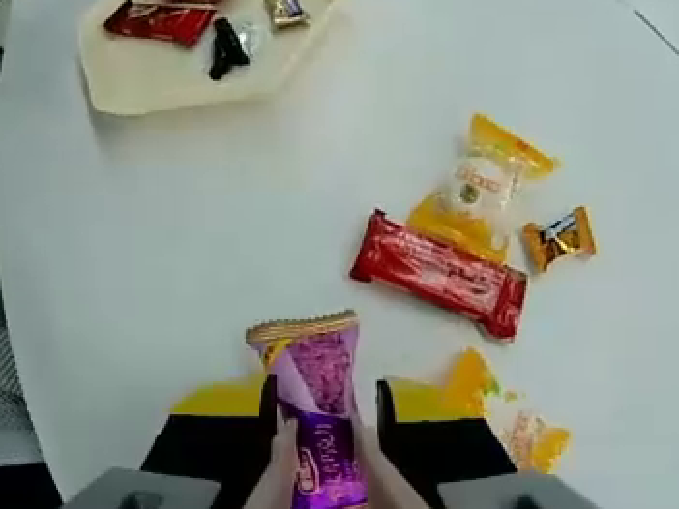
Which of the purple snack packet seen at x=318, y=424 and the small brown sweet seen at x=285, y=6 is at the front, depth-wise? The purple snack packet.
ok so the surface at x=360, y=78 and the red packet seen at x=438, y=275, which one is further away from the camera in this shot The surface at x=360, y=78.
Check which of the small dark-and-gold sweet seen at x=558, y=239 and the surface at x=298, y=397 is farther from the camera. The small dark-and-gold sweet seen at x=558, y=239.
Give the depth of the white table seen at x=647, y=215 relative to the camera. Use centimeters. 20.0 cm.
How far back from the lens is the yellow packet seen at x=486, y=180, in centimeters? 18.9 cm.
